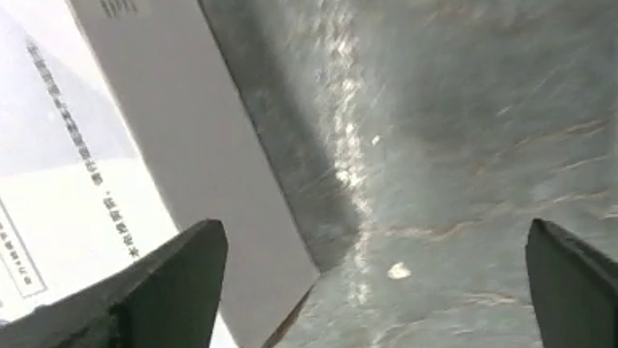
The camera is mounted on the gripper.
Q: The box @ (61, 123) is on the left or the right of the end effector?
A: left
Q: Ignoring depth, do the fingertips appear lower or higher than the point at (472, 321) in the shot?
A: higher
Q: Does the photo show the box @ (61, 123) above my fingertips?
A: yes
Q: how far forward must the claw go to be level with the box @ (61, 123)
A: about 44 millimetres
